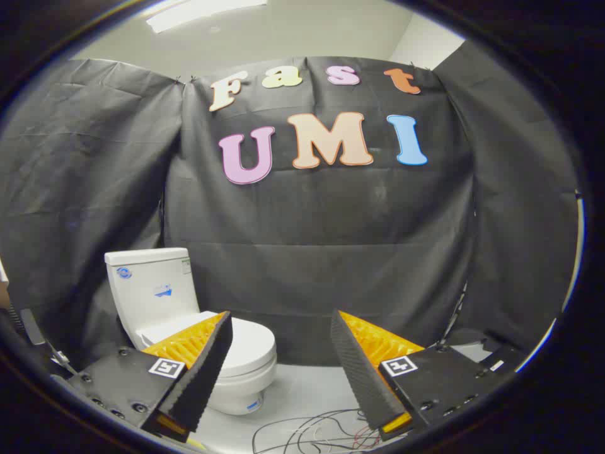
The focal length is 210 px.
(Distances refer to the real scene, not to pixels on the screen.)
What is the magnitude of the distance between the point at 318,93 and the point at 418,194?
28.04 inches

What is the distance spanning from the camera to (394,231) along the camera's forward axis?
80.6cm

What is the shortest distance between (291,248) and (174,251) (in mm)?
473

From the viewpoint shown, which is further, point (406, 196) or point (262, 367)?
point (406, 196)

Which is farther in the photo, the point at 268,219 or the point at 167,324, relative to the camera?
the point at 268,219

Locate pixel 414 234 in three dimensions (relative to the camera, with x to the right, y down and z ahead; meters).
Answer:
(0.483, 0.030, 0.797)

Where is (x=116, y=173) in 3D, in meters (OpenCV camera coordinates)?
(-0.806, -0.287, 0.597)

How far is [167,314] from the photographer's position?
0.57 m

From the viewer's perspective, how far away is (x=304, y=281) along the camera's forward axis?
33.14 inches

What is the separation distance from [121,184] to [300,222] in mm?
840

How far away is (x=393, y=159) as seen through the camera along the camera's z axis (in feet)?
2.53

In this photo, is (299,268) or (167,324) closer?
(167,324)

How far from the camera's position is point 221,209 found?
0.92 m

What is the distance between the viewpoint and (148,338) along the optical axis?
14.44 inches

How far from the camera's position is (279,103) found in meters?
0.82

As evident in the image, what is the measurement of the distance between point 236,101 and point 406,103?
87.2cm

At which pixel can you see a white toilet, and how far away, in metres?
(174,303), 0.615 metres

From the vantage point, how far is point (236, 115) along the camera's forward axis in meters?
0.87
